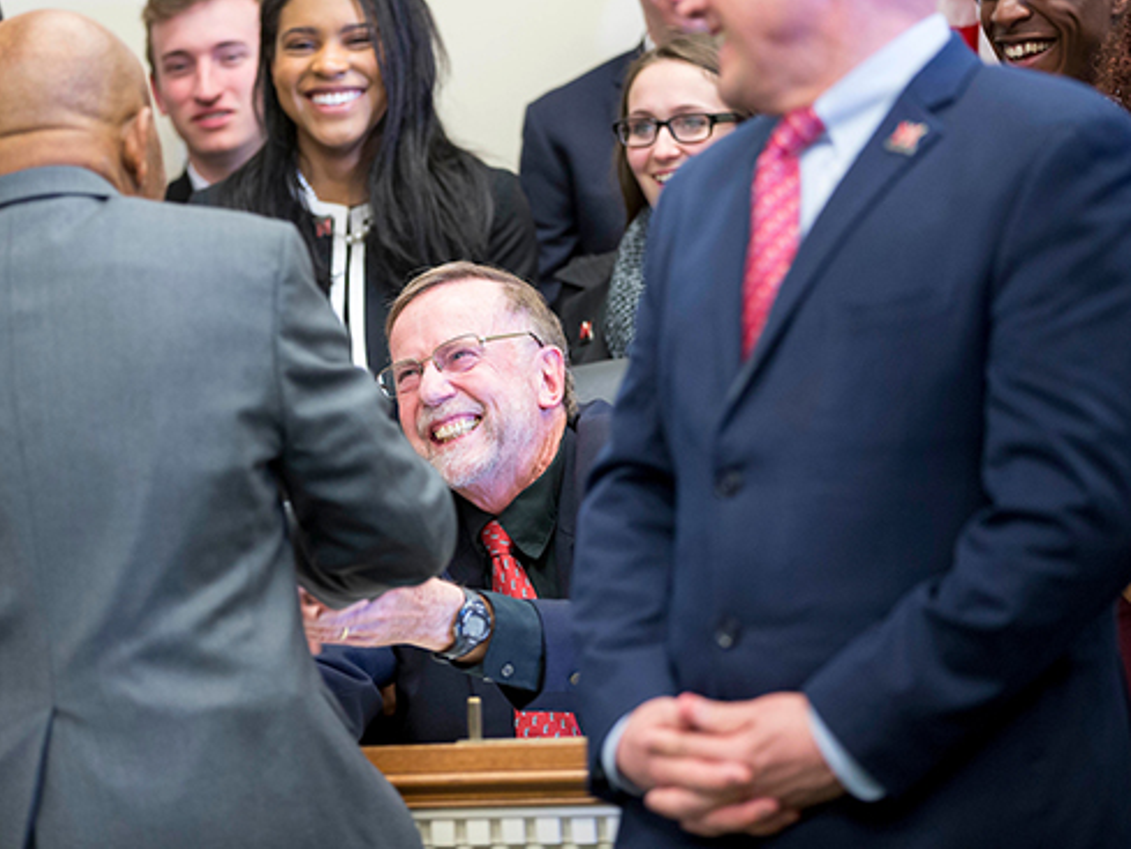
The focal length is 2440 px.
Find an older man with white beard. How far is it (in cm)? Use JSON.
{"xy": [503, 507], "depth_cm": 244.8}
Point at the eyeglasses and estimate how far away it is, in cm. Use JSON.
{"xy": [442, 362], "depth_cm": 251.0}
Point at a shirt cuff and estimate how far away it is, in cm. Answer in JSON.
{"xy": [512, 644], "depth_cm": 221.4}
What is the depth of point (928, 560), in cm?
158.1
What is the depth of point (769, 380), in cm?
161.3
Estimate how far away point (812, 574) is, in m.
1.59
